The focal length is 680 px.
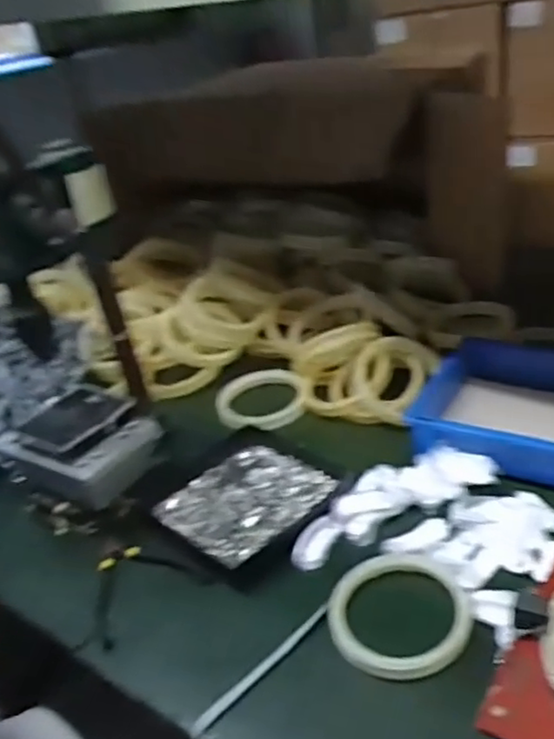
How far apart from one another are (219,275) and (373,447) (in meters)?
0.361

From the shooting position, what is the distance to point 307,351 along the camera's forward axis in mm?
945

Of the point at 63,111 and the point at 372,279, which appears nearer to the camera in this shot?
the point at 372,279

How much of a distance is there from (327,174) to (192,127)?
0.282m

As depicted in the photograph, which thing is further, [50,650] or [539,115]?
[539,115]

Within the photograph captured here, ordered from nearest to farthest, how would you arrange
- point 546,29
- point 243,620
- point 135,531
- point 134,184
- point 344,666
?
point 344,666, point 243,620, point 135,531, point 134,184, point 546,29

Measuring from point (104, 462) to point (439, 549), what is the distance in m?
0.371

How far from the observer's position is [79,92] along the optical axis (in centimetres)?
150.7

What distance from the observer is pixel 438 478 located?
748 mm

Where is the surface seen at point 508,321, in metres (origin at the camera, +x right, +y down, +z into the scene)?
(0.337, -0.069, 0.964)

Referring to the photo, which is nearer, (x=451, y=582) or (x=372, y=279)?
(x=451, y=582)

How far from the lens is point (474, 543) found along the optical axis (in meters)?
0.648

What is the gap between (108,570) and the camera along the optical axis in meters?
0.712

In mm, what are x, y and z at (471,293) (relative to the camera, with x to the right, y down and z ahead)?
(325, -125, 1110)

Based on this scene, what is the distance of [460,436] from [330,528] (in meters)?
0.178

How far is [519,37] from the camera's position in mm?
1725

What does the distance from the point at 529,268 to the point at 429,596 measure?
0.626m

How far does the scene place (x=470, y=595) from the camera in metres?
0.595

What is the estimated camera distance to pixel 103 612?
26.40 inches

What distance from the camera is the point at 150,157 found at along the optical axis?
1377 millimetres

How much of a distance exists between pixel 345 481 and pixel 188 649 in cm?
23.3

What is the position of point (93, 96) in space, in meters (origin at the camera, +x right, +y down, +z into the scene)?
(-0.397, -0.593, 1.564)

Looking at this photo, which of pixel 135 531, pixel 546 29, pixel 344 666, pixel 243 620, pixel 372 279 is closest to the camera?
pixel 344 666
